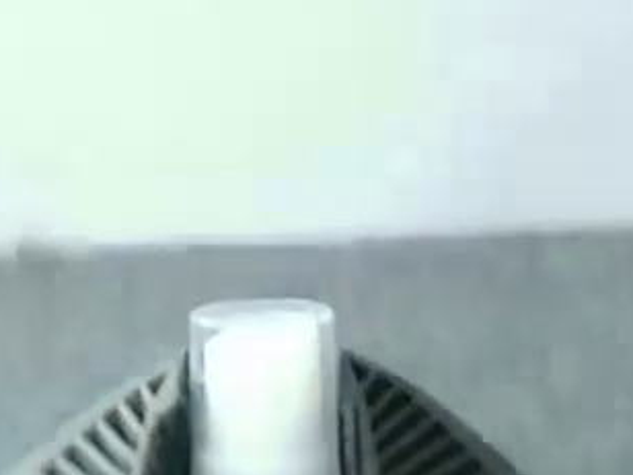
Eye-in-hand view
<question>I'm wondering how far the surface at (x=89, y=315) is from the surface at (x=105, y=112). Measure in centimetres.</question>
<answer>15.4</answer>
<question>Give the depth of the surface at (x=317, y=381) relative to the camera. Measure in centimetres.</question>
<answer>12.3</answer>
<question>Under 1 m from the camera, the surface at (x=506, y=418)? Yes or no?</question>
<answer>yes</answer>
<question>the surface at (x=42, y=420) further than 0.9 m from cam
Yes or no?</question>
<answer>no</answer>
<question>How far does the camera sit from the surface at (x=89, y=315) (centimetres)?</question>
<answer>52.9</answer>
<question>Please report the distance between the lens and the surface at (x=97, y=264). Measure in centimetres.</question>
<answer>56.5</answer>
